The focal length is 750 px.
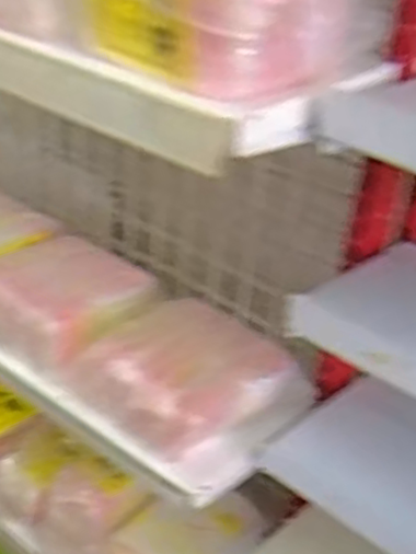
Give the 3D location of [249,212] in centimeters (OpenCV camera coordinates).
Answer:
(4.7, -7.2, 89.0)

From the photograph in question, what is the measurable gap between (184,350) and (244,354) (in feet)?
0.214

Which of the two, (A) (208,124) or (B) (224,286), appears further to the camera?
(B) (224,286)

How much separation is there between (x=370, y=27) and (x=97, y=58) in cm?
22.3

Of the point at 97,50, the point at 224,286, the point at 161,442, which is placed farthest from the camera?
the point at 224,286

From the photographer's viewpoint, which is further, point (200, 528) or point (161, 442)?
point (200, 528)

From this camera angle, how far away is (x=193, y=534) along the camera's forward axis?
1004mm

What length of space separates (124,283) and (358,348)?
1.232 feet

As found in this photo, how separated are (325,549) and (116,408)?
261mm

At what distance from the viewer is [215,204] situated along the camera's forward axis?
0.920m

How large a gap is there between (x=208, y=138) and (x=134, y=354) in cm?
30.8

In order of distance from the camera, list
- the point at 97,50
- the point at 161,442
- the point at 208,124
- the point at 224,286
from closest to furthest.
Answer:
the point at 208,124, the point at 97,50, the point at 161,442, the point at 224,286

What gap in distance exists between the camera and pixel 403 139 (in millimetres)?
857

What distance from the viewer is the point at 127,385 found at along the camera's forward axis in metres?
0.761

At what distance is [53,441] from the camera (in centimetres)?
102.5

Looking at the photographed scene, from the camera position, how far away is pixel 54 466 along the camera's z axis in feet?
3.355

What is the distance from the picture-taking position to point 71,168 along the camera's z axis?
46.05 inches

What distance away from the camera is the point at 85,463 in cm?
99.0

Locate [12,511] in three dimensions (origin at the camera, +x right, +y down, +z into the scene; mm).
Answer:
(-286, 343, 1058)

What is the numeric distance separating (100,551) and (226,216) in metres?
0.471

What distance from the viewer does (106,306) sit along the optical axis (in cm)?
86.3

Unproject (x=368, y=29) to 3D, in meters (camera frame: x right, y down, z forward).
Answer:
(0.129, -0.198, 0.647)

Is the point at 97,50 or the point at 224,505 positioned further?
the point at 224,505
